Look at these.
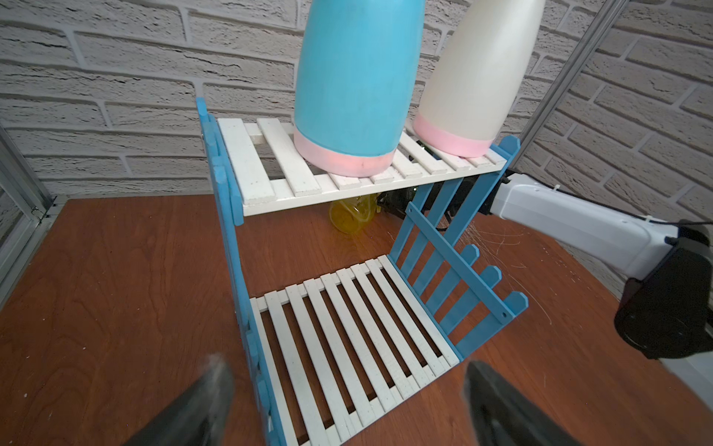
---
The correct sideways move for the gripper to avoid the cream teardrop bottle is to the left.
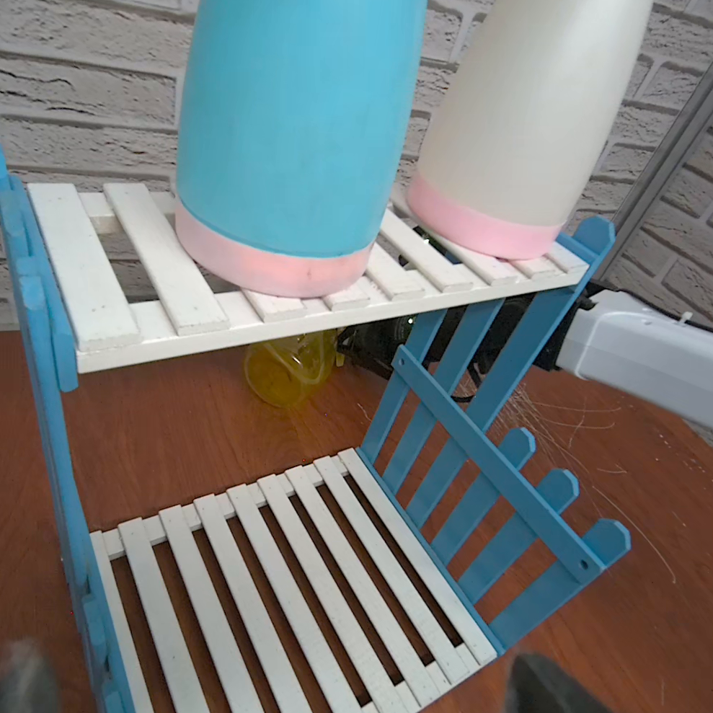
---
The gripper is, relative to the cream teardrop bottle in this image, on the left.
